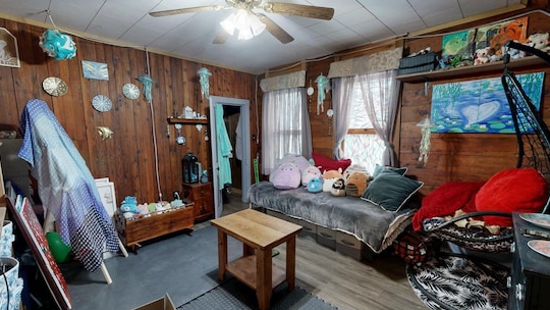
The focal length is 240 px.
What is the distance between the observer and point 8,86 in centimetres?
241

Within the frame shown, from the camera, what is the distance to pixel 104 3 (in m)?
2.12

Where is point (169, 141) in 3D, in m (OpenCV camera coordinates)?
(-1.52, -0.20, 3.54)

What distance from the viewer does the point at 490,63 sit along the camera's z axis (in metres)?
2.15

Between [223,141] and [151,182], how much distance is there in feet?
4.01

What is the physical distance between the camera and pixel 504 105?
7.30 feet

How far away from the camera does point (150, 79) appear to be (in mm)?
3195

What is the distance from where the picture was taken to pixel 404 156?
2918 millimetres

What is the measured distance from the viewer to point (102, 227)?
2.45m

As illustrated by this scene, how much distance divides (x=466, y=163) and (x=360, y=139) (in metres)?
1.27

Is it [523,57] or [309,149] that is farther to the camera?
[309,149]

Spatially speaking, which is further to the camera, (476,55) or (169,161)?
(169,161)

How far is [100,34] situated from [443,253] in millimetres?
4455

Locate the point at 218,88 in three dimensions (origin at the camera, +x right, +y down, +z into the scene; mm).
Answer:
(-925, -1095, 4021)

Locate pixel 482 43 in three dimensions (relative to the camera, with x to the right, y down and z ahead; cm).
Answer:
(202, -108, 232)

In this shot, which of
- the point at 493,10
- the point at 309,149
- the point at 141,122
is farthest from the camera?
the point at 309,149

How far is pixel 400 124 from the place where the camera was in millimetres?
2918

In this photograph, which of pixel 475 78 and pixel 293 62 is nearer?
pixel 475 78

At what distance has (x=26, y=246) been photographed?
6.57 feet

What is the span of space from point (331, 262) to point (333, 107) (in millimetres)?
2079

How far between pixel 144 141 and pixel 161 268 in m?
1.70

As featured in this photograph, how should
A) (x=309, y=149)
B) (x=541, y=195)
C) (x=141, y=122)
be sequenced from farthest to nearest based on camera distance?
(x=309, y=149)
(x=141, y=122)
(x=541, y=195)

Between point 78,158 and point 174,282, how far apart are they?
1538 mm
